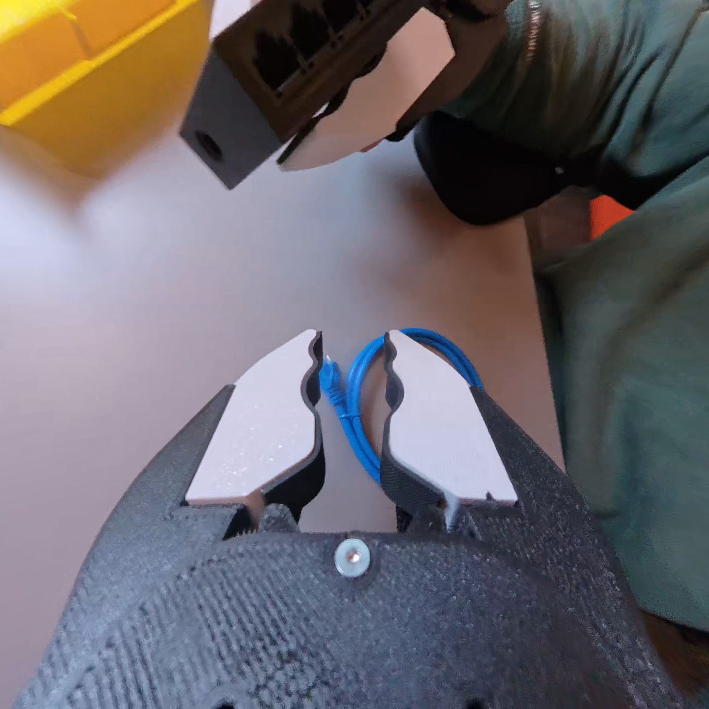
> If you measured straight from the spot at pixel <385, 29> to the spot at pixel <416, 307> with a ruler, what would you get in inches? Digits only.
7.0
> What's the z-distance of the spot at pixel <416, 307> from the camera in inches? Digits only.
10.0
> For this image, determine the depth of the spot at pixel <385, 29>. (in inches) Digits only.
3.7
